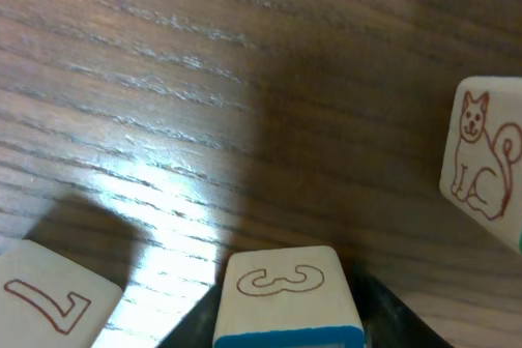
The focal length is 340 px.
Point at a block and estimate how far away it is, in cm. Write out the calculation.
Location: (288, 324)
Edge pixels: (220, 309), (355, 309)
Size in pixels = 355 - 220 = 135 px
Actual size ≈ 2.8 cm
Depth = focal length · actual size / size in pixels = 340 · 2.8 / 135 = 7.1 cm
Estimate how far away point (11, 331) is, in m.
0.07
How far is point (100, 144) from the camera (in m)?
0.08
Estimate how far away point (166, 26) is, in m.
0.07
